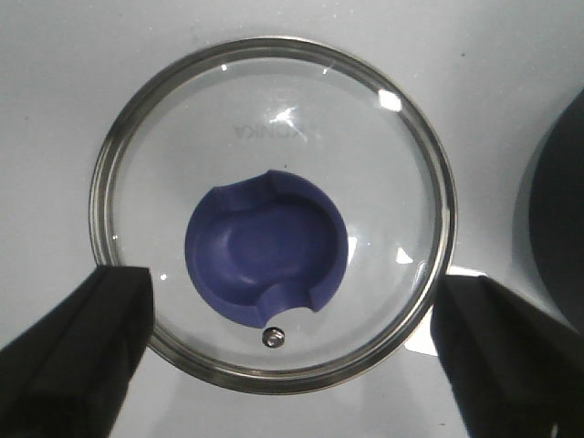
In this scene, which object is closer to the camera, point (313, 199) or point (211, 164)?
point (313, 199)

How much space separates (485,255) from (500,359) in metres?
0.156

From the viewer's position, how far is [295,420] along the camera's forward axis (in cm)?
23.8

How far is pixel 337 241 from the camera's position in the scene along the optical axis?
170 mm

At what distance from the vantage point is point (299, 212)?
6.80 inches

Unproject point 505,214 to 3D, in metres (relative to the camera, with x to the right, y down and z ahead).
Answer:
(0.104, 0.008, 0.221)

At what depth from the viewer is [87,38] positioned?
0.214 m

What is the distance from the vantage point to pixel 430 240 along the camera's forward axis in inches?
8.80

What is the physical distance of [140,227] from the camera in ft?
0.740

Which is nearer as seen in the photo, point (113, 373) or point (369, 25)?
point (113, 373)

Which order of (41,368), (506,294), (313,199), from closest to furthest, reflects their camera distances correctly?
(41,368)
(506,294)
(313,199)

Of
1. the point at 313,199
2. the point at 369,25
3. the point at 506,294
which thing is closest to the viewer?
the point at 506,294

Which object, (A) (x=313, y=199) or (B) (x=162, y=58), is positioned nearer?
(A) (x=313, y=199)

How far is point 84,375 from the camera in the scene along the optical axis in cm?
7.1

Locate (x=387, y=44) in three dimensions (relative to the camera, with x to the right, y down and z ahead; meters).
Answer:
(0.044, -0.073, 0.212)

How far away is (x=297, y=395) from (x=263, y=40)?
0.180 metres

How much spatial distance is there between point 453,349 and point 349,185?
0.133 m

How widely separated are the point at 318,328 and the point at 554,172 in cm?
13.2

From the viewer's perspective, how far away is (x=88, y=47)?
215 mm

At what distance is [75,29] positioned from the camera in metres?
0.214

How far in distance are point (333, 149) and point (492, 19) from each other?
94 millimetres

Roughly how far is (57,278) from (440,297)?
0.200 meters

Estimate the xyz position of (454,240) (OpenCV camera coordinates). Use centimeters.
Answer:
(8.0, 2.1, 22.1)
